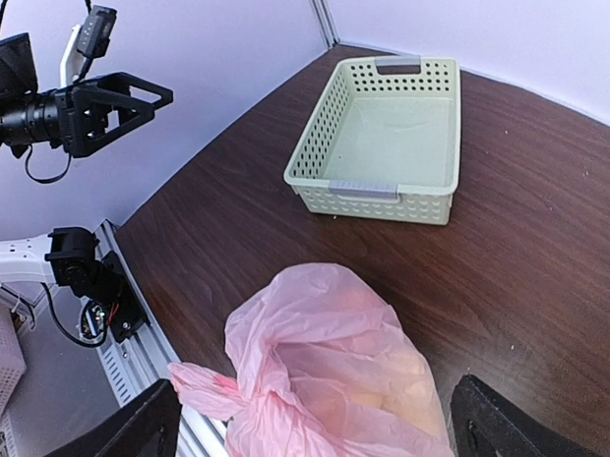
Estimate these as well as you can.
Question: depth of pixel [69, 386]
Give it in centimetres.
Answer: Close to 42.7 centimetres.

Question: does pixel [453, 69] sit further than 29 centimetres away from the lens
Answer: Yes.

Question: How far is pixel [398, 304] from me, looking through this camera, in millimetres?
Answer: Its depth is about 359 millimetres.

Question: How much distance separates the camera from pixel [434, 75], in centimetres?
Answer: Approximately 48.7 centimetres.

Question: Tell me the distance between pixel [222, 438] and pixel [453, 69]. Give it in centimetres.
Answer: It's about 61.8 centimetres.

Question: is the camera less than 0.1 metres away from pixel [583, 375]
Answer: No.

